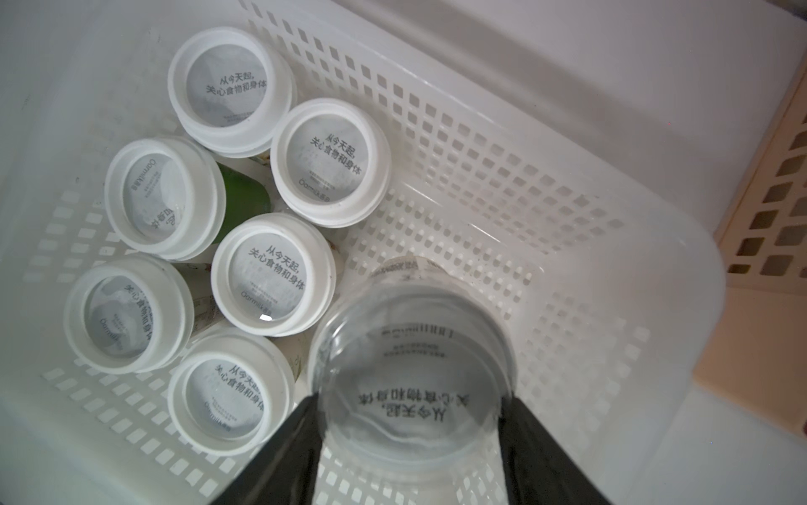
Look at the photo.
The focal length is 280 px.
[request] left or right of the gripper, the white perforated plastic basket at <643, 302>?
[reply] Right!
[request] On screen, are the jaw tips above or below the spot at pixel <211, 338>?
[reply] In the image, the jaw tips are below the spot at pixel <211, 338>.
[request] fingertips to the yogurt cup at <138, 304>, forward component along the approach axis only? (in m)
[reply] 0.084 m more.
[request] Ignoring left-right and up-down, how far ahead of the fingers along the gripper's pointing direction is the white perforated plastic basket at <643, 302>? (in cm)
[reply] I'd say 6.3 cm.
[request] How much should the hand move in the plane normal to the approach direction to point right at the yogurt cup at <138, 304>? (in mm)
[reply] Move the gripper 173 mm left and 22 mm down.
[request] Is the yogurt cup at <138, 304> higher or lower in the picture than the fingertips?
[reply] In the picture, the yogurt cup at <138, 304> appears higher than the fingertips.
